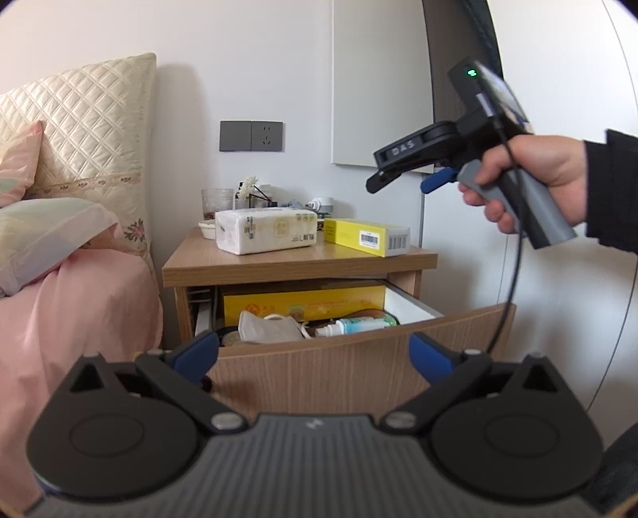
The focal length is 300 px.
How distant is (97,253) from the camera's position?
17.82 inches

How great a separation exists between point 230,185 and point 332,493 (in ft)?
2.57

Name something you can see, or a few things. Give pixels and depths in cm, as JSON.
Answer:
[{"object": "drawer", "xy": [359, 354], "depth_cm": 23.3}]

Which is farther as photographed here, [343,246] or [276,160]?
[276,160]

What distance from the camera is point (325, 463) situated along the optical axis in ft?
0.15

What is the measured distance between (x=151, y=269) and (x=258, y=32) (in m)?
0.72

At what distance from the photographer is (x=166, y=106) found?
631mm

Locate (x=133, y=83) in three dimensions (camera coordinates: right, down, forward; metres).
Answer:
(-0.439, -0.436, 0.504)

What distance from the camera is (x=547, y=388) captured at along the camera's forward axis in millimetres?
65

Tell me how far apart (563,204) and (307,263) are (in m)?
0.30

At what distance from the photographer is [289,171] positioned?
0.78 metres

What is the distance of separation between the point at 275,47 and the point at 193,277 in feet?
2.38

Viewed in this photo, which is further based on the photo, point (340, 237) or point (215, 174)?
point (215, 174)

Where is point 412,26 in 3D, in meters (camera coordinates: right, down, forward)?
(0.333, -0.830, 0.730)

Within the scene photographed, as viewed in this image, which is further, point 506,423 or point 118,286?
point 118,286

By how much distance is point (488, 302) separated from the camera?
26.54 inches

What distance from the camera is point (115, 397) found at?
2.26 inches

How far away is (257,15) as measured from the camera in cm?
62.6
